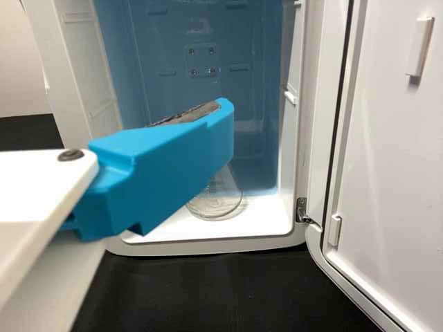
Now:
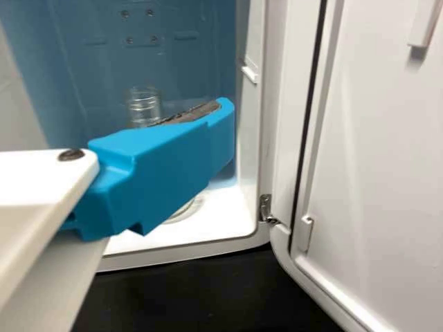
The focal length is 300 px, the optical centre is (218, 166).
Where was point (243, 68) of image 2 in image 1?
[286, 93]
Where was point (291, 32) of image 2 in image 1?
[321, 65]
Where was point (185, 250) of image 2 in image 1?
[230, 244]
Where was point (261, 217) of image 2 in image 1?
[298, 218]
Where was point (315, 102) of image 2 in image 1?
[341, 118]
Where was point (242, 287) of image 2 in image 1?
[279, 278]
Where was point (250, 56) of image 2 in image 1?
[290, 82]
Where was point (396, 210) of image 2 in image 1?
[406, 205]
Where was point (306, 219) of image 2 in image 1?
[335, 217]
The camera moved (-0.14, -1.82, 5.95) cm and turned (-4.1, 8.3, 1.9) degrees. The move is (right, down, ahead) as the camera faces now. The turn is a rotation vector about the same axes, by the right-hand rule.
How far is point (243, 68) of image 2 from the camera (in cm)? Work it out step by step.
Match in image 1: (286, 93)
Lens distortion: small
With the camera's turn undone = (286, 93) rotated by (4.1, -8.3, -1.9) degrees = (240, 70)
Parallax in x = 240 - 243 = -3 px, too small to triangulate
Depth by eye: about 27.1 cm
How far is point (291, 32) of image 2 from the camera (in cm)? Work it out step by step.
Match in image 1: (321, 65)
Lens distortion: small
With the camera's turn undone = (321, 65) rotated by (4.1, -8.3, -1.9) degrees = (273, 42)
Parallax in x = 273 - 291 = -18 px
Pixels from centre = 273 - 218 = 55 px
Depth = (focal length * move right - pixels from centre * move ahead) / parallax = (300 * (-0.14) - 55 * 5.95) / (-18) = (-42 - 327.25) / (-18) = -369.25 / (-18) = 20.5 cm
